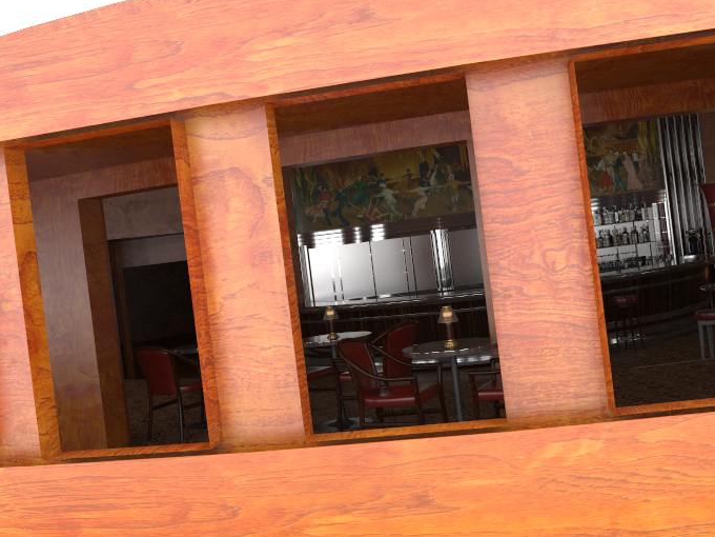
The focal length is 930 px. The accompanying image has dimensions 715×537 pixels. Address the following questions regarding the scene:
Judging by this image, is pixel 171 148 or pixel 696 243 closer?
pixel 171 148

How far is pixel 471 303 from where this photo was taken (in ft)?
42.7

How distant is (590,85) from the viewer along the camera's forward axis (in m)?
5.97

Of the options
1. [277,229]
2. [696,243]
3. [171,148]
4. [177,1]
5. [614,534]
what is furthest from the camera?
[696,243]

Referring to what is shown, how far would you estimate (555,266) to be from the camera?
3915 millimetres

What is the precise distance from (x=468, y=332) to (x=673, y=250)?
4.86 meters

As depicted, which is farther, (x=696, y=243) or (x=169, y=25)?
(x=696, y=243)

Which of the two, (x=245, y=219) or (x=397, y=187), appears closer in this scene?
(x=245, y=219)

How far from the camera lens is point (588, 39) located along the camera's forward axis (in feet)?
12.0

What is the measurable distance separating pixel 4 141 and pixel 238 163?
1192 mm

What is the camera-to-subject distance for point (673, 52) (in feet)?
16.8

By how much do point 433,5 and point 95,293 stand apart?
442cm

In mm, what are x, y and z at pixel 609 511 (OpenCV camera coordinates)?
(986, 951, 3712)

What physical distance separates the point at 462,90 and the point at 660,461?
2.60 m

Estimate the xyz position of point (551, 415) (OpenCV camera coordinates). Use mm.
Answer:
(808, 612, 3934)

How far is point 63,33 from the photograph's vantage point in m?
4.02

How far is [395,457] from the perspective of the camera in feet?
12.5

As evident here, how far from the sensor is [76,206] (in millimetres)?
7174

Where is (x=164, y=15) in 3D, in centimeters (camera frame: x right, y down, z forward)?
(-82, -107, 391)

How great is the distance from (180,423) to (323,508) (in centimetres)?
408

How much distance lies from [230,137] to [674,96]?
3504 millimetres

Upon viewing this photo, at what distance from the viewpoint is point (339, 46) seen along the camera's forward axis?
3785 mm

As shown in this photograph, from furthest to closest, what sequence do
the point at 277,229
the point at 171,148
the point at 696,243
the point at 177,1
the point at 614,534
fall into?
1. the point at 696,243
2. the point at 177,1
3. the point at 171,148
4. the point at 277,229
5. the point at 614,534
